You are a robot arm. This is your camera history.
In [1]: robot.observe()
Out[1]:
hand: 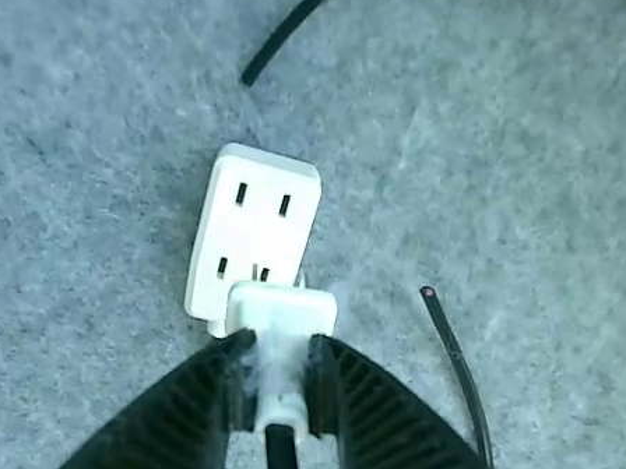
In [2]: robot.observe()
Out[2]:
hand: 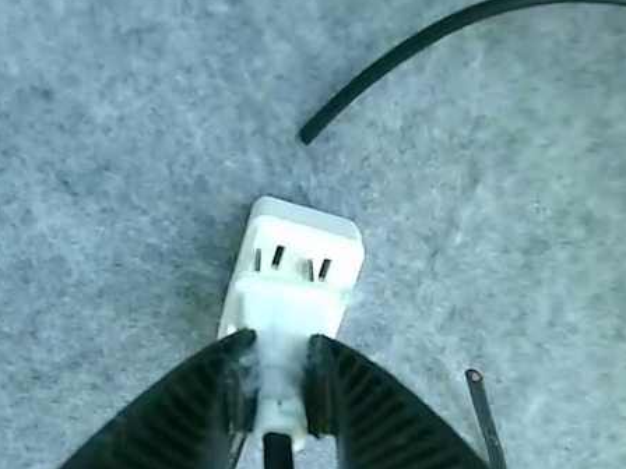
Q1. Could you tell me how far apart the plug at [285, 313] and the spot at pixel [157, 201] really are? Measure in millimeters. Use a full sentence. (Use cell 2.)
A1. A straight line from the plug at [285, 313] to the spot at pixel [157, 201] would be 56 millimetres long.

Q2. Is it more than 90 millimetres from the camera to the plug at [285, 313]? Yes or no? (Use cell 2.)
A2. Yes.

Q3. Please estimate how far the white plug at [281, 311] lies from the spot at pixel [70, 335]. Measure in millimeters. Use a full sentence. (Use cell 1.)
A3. A string stretched from the white plug at [281, 311] to the spot at pixel [70, 335] would measure 94 millimetres.

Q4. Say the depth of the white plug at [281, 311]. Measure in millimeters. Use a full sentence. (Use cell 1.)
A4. Seen from the camera, the white plug at [281, 311] lies at a depth of 134 millimetres.

